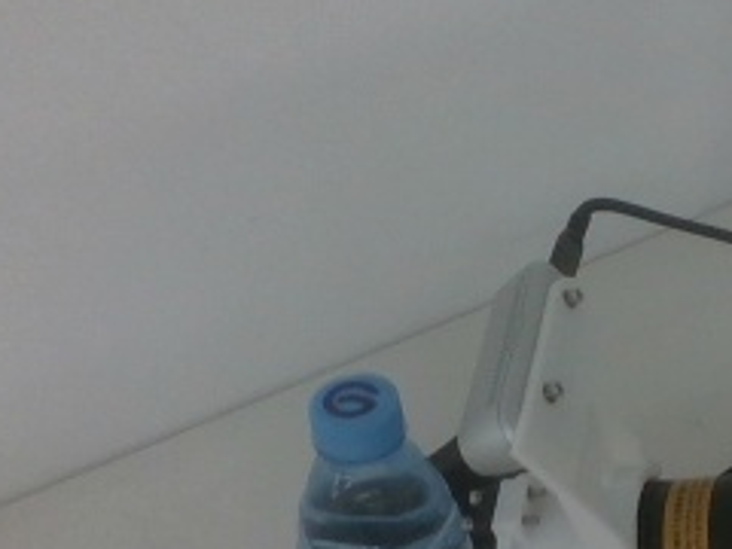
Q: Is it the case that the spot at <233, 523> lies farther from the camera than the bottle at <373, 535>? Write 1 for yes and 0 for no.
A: 1
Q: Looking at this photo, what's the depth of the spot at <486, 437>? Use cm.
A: Approximately 41 cm.
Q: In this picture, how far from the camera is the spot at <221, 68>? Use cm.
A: Approximately 61 cm.
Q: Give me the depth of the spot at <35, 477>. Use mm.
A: Approximately 691 mm.
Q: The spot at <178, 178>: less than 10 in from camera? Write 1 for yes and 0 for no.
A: 0
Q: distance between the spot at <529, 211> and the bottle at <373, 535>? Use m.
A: Approximately 0.31 m.
